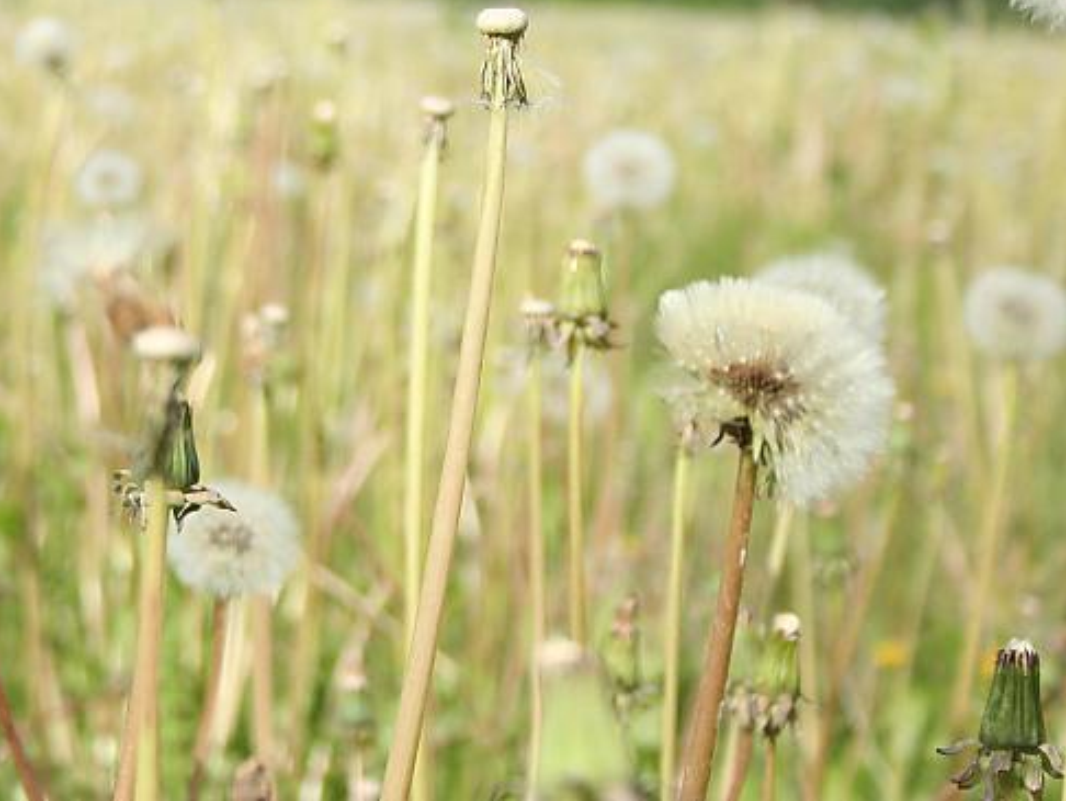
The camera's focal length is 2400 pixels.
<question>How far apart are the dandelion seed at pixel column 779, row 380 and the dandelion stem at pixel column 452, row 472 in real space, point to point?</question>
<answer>Roughly 85 millimetres</answer>
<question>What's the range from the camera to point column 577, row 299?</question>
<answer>Roughly 548 millimetres</answer>
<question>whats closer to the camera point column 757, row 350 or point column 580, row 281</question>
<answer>Point column 757, row 350</answer>
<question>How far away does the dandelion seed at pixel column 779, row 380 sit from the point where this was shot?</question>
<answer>Roughly 466 millimetres</answer>
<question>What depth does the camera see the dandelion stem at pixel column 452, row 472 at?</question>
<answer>Roughly 416 millimetres</answer>
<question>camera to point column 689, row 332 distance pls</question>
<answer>Roughly 466 millimetres</answer>
